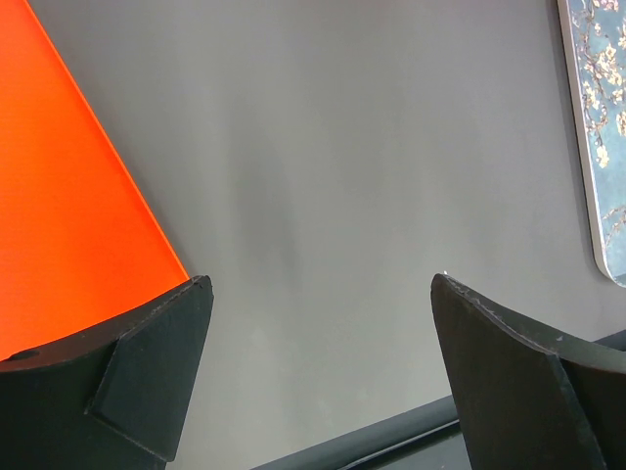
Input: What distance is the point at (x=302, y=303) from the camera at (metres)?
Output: 0.319 meters
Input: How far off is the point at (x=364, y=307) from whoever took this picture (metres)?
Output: 0.339 meters
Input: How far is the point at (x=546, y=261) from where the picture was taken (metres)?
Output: 0.420 meters
